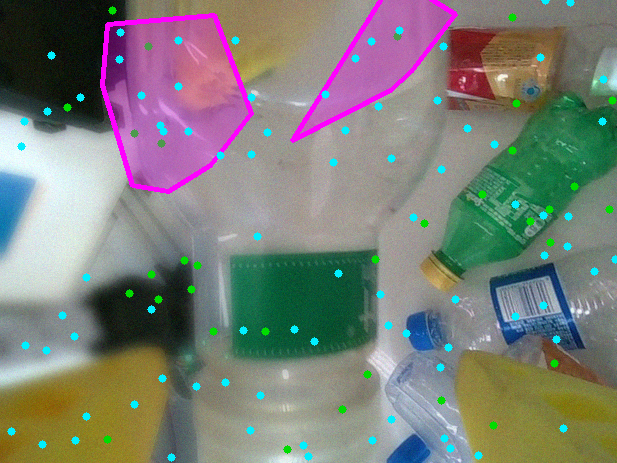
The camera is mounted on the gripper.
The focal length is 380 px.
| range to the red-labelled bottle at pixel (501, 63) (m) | 0.269 |
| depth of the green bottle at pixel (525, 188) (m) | 0.249 |
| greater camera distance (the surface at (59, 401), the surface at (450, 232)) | surface at (450, 232) |
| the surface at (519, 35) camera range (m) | 0.267 |
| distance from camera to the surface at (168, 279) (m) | 0.506 |
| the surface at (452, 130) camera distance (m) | 0.339 |
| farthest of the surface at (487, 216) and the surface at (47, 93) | surface at (487, 216) |
